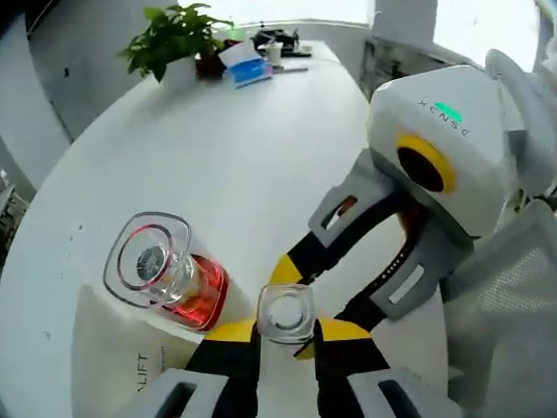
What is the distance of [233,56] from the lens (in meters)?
0.544

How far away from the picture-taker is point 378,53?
1333 millimetres

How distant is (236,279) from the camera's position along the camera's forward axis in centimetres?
23.0

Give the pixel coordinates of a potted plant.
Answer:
[171,38]

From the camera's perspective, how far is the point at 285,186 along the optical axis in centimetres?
31.2

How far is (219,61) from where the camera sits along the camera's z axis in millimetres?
671

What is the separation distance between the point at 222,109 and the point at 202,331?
51.9 cm

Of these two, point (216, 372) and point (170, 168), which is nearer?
point (216, 372)

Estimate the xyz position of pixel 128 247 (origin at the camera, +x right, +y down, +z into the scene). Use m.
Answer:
(-0.062, 0.015, 0.074)

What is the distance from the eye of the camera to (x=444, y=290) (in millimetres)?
197

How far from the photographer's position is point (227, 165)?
0.352m

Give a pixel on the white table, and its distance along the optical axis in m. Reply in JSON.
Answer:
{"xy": [238, 167], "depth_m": 0.346}

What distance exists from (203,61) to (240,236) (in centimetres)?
75.2

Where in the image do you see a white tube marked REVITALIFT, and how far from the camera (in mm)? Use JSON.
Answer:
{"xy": [124, 370], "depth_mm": 39}

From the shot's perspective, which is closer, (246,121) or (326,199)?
(326,199)

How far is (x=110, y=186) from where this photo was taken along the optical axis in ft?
1.187

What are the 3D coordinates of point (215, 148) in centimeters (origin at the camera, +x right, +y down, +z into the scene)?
(-11.7, -11.5, 38.8)

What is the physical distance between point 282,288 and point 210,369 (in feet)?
0.207

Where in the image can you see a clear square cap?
(287,313)

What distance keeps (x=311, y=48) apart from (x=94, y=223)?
123.0 cm
